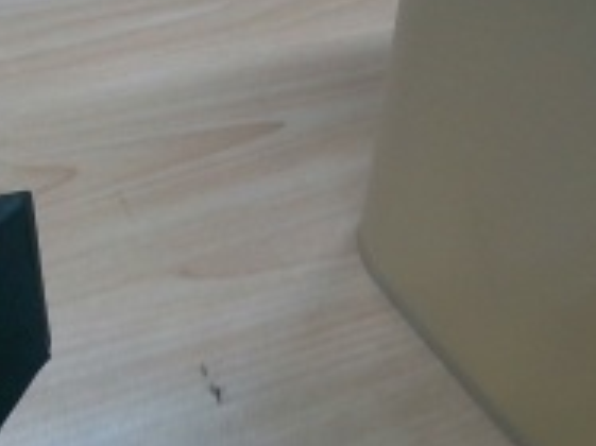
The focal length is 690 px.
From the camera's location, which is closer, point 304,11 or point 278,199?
point 278,199

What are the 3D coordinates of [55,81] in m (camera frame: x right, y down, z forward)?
(-0.086, -0.051, 0.247)

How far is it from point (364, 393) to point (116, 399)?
6.0 centimetres

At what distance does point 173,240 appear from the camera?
0.662 feet

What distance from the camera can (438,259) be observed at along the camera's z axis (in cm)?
17.2

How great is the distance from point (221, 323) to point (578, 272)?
93 millimetres

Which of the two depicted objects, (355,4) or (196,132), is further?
(355,4)

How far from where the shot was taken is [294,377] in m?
0.175

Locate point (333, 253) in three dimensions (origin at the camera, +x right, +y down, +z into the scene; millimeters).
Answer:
(11, 9, 205)

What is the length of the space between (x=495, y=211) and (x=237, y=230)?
8.4 centimetres

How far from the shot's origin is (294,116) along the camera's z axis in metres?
0.248

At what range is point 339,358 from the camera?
0.181m

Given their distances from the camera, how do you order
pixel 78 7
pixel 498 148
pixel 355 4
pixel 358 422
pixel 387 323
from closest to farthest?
pixel 498 148
pixel 358 422
pixel 387 323
pixel 78 7
pixel 355 4

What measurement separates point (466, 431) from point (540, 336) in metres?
0.036

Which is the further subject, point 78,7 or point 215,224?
point 78,7

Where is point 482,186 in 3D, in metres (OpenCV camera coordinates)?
(0.040, -0.008, 0.149)

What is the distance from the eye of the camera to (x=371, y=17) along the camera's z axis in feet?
0.992

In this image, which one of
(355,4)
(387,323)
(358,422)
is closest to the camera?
(358,422)

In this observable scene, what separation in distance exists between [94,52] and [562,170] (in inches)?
7.67

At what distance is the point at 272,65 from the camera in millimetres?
268

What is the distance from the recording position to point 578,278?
0.425 ft

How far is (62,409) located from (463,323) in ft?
0.320

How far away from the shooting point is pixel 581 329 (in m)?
0.134
